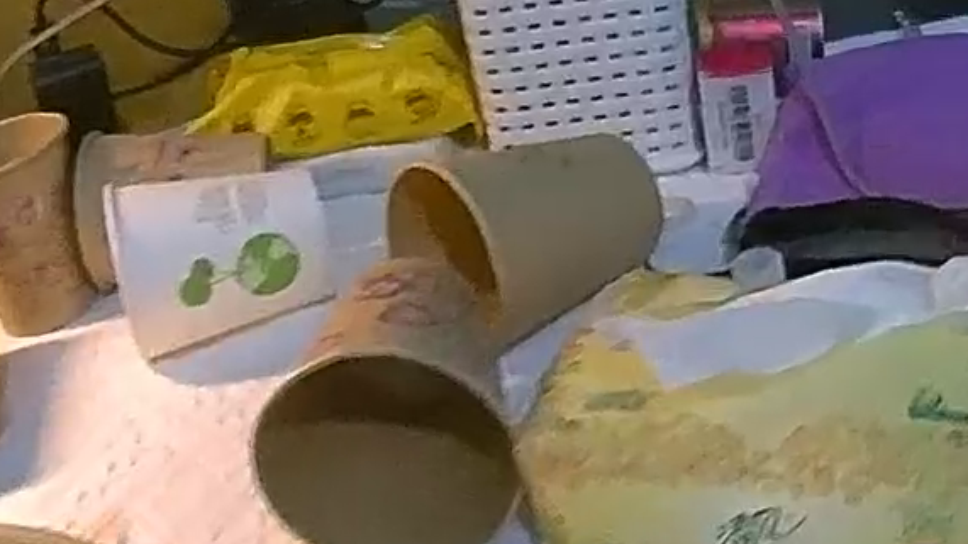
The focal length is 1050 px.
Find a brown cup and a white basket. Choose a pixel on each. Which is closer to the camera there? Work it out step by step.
Brown cup: at (385, 446), depth: about 30.0 cm
White basket: at (573, 24), depth: about 43.5 cm
Depths: 30.0 < 43.5
Answer: brown cup
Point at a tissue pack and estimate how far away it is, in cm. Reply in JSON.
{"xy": [846, 461], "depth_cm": 23.5}
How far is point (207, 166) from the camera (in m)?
0.420
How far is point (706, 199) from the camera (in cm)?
44.2
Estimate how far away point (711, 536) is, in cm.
24.9
